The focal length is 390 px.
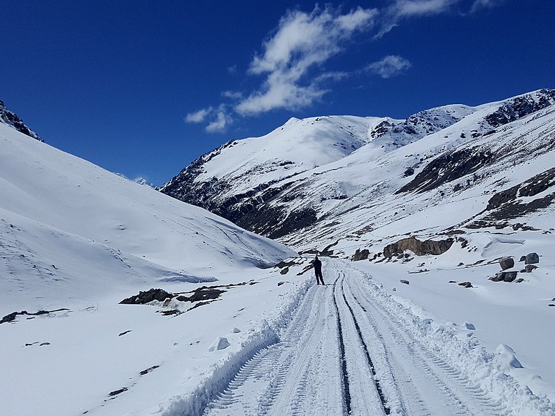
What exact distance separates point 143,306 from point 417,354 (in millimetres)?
17559

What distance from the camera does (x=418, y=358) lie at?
7891mm

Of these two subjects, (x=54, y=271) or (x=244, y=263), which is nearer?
(x=54, y=271)

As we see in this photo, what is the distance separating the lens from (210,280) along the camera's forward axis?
40.2 metres

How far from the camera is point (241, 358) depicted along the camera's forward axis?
8.32 m

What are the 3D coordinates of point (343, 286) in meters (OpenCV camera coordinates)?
(3.95, 4.65, 22.80)

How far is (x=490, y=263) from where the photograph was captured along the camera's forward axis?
26268mm

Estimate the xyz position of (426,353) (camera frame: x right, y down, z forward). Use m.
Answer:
(3.26, 3.18, 8.17)

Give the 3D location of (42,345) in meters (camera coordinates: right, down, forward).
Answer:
(-7.03, 4.15, 12.67)

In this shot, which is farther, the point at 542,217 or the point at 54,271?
the point at 542,217

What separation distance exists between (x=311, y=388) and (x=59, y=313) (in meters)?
18.6

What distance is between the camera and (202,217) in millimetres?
67584

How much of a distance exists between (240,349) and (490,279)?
1690 cm

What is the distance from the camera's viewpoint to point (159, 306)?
22229 millimetres

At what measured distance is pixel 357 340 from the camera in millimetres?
9667

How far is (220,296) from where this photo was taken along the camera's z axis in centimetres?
2374

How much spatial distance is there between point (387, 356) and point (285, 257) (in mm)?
69698

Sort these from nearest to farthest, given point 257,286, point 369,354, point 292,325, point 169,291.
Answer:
point 369,354 → point 292,325 → point 257,286 → point 169,291

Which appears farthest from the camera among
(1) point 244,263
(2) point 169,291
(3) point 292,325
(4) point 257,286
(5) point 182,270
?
(1) point 244,263

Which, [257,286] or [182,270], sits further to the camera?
[182,270]

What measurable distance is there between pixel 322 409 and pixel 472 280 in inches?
735

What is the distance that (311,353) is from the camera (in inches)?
349

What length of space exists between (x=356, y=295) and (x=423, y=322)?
767 cm
